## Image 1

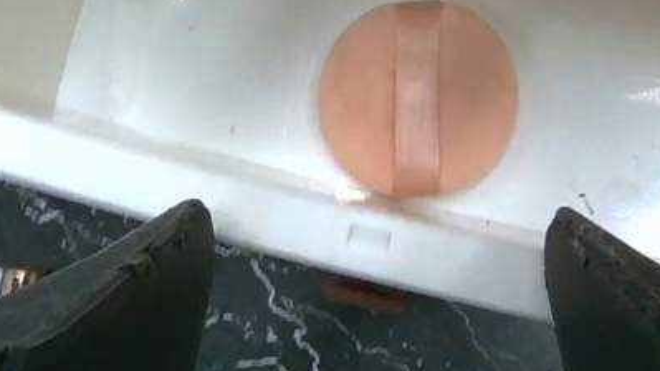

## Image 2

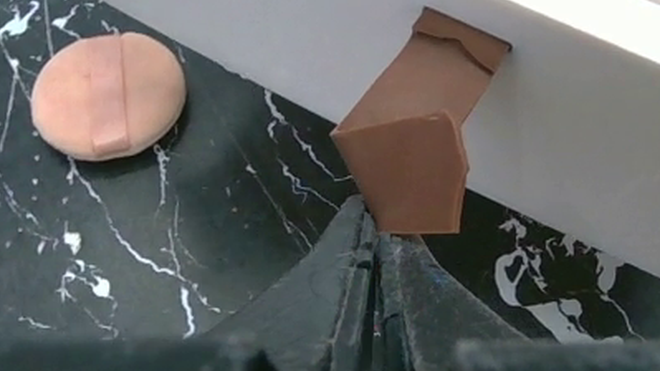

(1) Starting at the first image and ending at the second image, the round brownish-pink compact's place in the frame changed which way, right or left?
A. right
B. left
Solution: B.
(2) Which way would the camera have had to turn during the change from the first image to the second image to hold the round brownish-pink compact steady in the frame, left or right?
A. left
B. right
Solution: A.
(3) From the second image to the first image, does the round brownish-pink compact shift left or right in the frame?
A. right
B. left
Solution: A.
